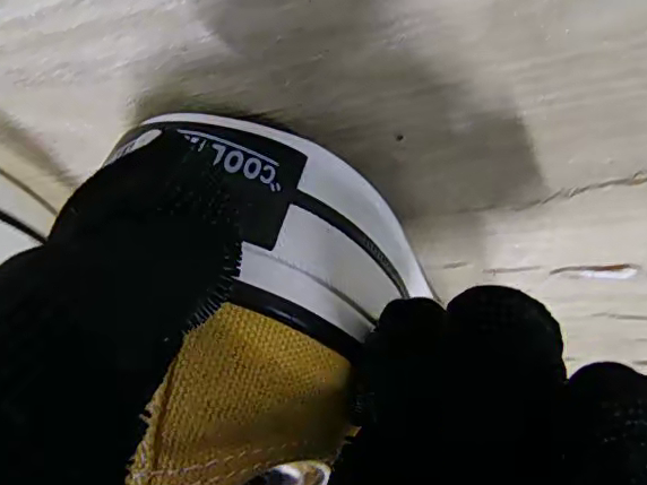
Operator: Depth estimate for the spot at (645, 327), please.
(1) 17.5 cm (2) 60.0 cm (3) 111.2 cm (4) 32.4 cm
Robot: (1) 17.5 cm
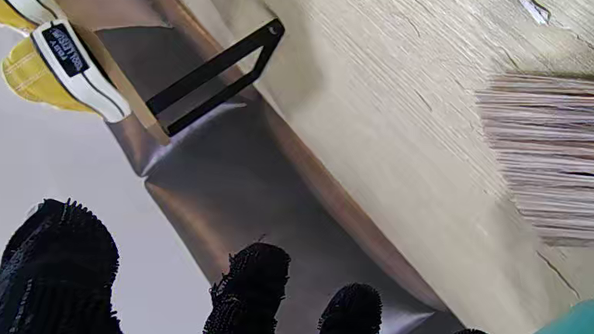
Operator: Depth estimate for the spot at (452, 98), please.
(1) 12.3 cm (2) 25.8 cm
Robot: (2) 25.8 cm
